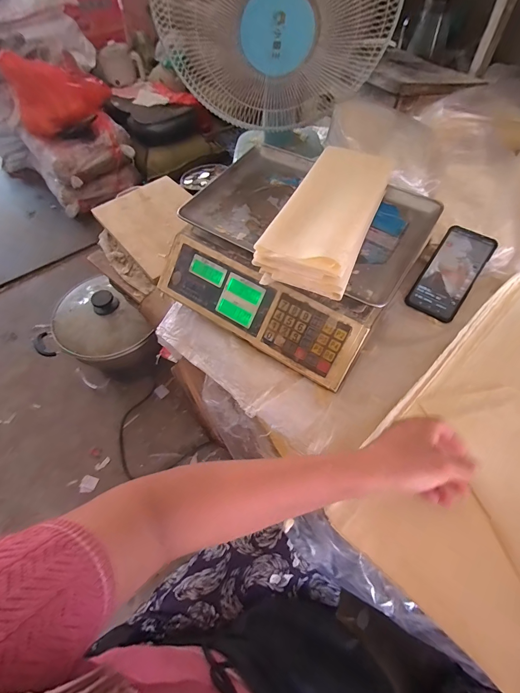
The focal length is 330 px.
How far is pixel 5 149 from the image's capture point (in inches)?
60.98

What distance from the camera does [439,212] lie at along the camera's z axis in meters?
0.479

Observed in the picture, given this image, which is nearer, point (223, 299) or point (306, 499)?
point (306, 499)

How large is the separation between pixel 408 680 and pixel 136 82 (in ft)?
7.829

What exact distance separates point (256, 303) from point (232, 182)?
22.2 cm

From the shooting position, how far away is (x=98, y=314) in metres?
0.923

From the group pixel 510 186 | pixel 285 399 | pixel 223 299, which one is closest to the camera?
pixel 285 399

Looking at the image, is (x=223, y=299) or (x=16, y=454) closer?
(x=223, y=299)

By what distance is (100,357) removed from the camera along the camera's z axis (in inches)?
33.90

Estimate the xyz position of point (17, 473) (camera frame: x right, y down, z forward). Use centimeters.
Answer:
(-68.4, 35.8, 92.5)

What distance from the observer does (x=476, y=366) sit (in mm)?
437

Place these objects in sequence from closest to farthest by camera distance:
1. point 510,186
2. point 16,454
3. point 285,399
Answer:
point 285,399 < point 510,186 < point 16,454

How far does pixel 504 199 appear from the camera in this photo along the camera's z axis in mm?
539

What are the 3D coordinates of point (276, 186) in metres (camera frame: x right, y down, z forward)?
(0.026, -0.262, 0.539)

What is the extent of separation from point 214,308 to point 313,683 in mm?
460

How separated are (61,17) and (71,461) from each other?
1.894 m

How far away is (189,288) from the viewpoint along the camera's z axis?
20.41 inches

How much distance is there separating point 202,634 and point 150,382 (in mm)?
745

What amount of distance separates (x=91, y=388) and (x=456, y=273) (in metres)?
1.038

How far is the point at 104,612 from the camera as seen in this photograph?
213 millimetres

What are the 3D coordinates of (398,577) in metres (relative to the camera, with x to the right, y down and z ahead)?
(0.132, 0.221, 0.314)

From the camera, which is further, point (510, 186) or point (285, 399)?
point (510, 186)

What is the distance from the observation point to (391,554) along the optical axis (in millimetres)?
323
